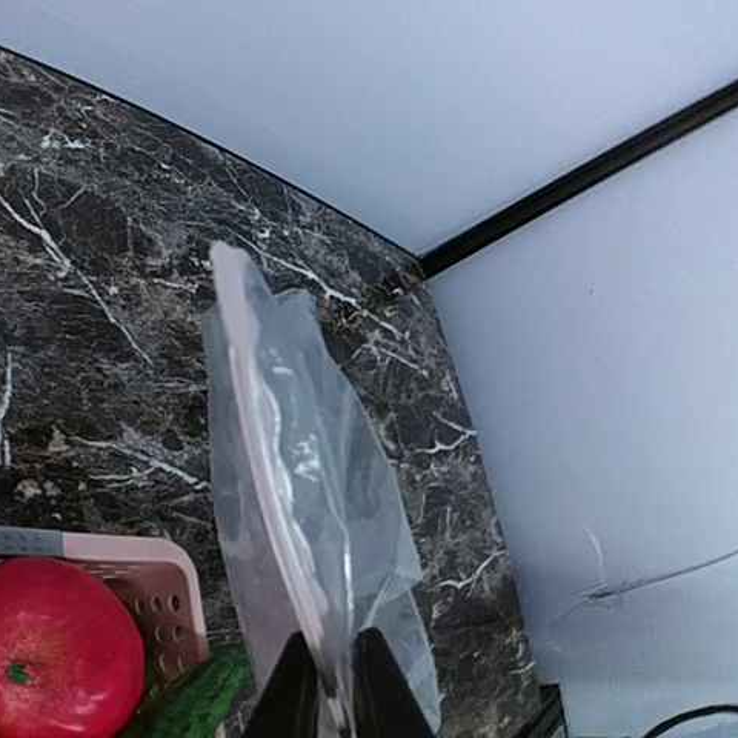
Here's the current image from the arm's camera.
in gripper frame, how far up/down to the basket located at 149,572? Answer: 3.7 in down
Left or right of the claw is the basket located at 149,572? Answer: left
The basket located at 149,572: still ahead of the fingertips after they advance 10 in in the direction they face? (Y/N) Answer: N
